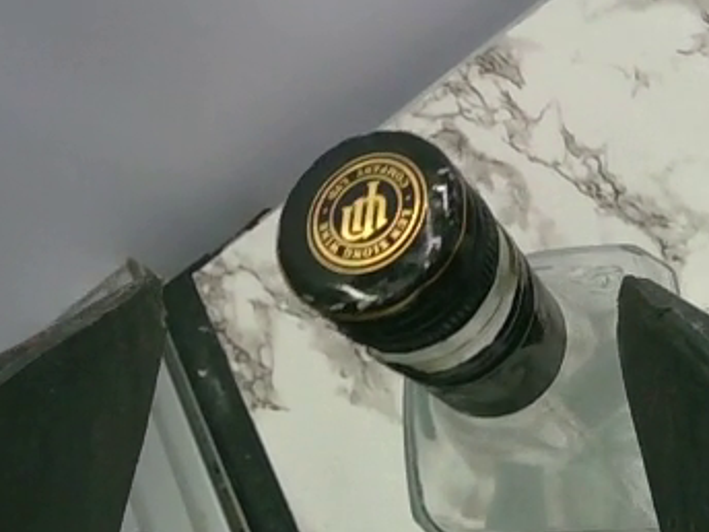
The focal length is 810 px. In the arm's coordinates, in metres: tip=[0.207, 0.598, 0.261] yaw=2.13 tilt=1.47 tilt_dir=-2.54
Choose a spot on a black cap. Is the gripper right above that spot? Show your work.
Black cap: pixel (394, 240)
Going straight down, the gripper lands at: (386, 301)
Offset right in the picture ≈ 0.020 m
Offset up in the picture ≈ -0.014 m (measured in the arm's xy plane; from this camera angle, the point appears above the landing spot)
Picture right, in the arm's axes = (cos(yaw), sin(yaw)) = (cos(2.13), sin(2.13)) = (-0.531, 0.848)
Picture up, in the arm's axes = (-sin(yaw), cos(yaw)) = (-0.848, -0.531)
Move = offset right * picture right + offset up * picture up = 0.020 * (-0.531, 0.848) + (-0.014) * (-0.848, -0.531) = (0.001, 0.024) m
Goal = tip + move = (0.207, 0.598) + (0.001, 0.024) = (0.208, 0.622) m
Length of the move = sqrt(0.001^2 + 0.024^2) = 0.024 m
Lined up (within 0.02 m)? 0.024 >= 0.02, so no
